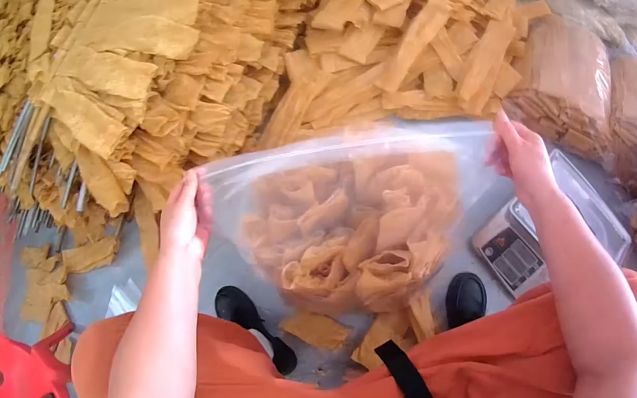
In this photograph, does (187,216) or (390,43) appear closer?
(187,216)

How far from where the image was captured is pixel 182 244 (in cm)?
34.6

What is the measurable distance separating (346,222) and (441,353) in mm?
224

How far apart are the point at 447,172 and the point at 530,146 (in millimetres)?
111

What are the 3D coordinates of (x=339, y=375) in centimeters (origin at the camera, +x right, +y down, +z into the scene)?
(3.9, 39.9, 63.9)

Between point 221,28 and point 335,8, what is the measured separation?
1.142 ft

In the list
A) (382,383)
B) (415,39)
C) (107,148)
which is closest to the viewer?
(382,383)

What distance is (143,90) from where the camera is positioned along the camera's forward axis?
1.788 feet

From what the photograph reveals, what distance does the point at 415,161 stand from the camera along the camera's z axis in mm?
398

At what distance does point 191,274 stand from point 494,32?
0.97m

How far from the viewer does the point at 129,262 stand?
81.1 centimetres

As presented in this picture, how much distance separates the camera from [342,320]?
2.361ft

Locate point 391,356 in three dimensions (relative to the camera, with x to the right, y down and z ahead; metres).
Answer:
(0.097, 0.217, 0.390)

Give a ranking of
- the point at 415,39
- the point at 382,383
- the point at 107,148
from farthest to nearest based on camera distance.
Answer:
the point at 415,39, the point at 107,148, the point at 382,383

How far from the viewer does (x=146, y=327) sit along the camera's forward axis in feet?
0.89

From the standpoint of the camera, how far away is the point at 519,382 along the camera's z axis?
255 millimetres

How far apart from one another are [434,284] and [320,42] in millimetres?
724

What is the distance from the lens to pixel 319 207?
414 mm

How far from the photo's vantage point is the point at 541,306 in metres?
0.31

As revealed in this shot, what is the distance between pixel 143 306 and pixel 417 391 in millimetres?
339

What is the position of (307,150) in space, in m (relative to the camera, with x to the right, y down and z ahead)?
(-0.015, -0.063, 0.412)
